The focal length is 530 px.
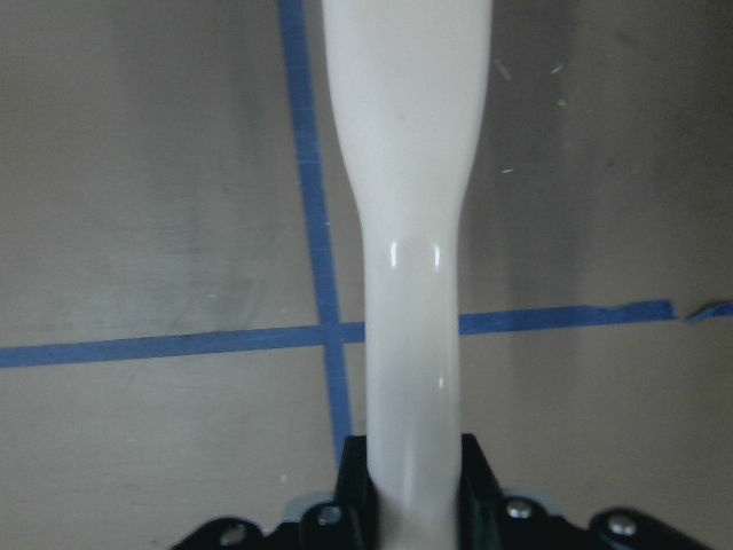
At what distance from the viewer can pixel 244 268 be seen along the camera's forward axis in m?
0.233

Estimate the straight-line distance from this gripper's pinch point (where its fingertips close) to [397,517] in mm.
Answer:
37

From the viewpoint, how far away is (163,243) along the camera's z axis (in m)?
0.230

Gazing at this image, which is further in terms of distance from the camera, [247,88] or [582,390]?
[582,390]

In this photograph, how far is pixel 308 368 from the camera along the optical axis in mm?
245

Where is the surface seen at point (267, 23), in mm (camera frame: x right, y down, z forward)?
(-39, -99, 207)

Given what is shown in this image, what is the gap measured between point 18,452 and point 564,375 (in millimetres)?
264

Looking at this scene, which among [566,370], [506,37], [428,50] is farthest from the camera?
[566,370]

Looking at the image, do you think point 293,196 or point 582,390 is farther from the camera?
point 582,390

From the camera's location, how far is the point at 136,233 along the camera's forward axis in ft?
0.752

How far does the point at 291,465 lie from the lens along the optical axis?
0.259 meters

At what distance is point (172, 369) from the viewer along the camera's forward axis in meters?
0.246

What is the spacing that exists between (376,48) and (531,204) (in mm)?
132

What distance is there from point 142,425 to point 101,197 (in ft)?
0.356

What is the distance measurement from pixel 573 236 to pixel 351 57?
0.148 meters

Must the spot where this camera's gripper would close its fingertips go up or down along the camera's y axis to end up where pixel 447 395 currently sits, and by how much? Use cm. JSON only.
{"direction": "up", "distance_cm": 3.0}

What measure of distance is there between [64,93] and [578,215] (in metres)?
0.218

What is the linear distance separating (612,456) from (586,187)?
13.1cm

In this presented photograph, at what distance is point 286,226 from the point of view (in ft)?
0.748

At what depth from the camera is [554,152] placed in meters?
0.219

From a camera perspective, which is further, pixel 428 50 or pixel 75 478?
pixel 75 478

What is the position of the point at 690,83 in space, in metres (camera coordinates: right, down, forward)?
(0.129, -0.077, 0.211)

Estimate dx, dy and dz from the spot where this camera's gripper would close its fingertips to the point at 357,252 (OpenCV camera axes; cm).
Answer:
(-1.7, -6.8, 7.0)

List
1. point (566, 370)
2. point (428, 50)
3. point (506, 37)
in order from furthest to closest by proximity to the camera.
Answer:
point (566, 370)
point (506, 37)
point (428, 50)

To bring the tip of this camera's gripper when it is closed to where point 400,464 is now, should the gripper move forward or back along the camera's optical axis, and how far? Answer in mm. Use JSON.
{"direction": "back", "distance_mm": 37}

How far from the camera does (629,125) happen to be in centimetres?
21.6

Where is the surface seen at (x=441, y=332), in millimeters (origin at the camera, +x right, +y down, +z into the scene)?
(17, 13, 122)
